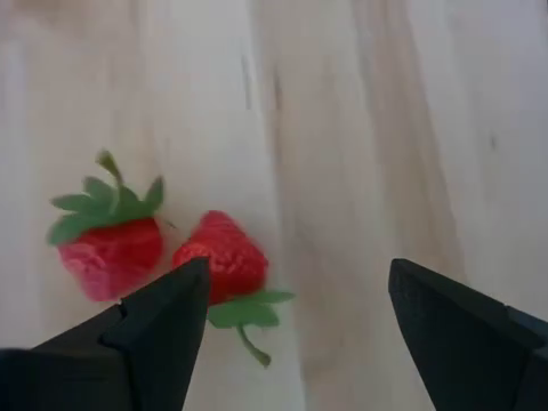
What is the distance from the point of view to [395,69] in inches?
5.87

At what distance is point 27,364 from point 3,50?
0.136 m

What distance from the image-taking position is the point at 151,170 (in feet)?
0.432

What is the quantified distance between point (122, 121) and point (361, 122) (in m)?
0.089

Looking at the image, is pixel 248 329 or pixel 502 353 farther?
pixel 248 329

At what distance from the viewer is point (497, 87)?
0.155 m

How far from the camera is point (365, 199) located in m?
0.142

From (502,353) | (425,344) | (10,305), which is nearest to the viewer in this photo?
(502,353)

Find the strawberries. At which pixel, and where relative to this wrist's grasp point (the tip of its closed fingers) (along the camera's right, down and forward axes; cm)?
(127,254), offset (-5.2, -0.6, 0.1)

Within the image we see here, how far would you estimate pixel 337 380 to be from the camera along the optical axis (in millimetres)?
133

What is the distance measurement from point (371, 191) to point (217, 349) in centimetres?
8.1

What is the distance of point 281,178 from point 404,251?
0.180ft

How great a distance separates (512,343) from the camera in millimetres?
61

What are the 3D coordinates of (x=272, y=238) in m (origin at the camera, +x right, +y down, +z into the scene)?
(-0.001, 0.012, 0.135)

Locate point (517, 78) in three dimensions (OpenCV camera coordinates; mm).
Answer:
(102, -53, 156)

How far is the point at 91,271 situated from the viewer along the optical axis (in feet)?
0.350

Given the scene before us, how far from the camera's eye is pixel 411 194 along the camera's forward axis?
0.474ft

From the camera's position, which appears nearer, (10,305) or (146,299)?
(146,299)
